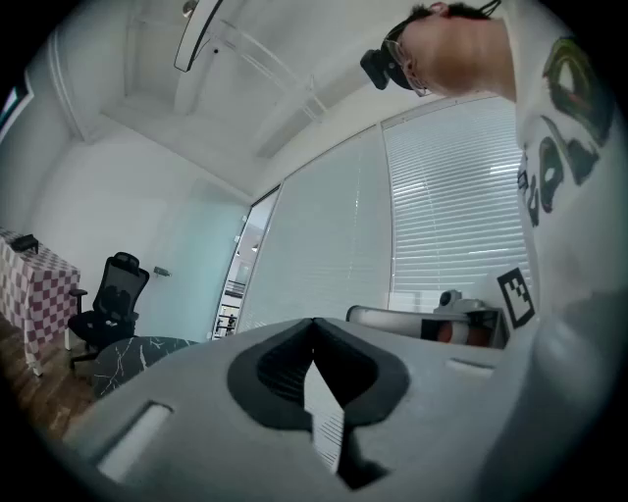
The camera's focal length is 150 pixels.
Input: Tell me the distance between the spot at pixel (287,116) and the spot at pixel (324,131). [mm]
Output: 1045mm
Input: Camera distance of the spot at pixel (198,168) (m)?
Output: 1.760m
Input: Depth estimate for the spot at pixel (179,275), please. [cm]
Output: 149.3cm
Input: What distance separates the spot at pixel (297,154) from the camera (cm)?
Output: 168.4cm
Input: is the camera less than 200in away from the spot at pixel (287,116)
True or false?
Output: True
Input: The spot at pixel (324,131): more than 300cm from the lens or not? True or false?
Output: False
